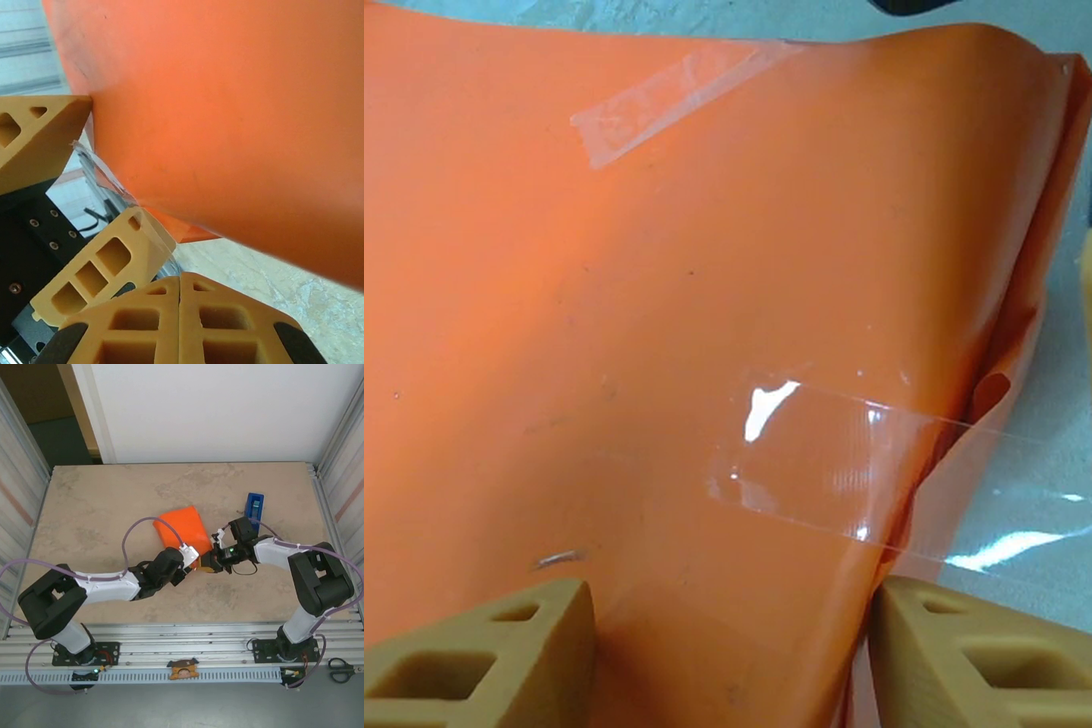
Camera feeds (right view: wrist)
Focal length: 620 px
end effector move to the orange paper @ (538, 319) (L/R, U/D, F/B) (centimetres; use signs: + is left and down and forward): 3.6, -3.0, 4.1
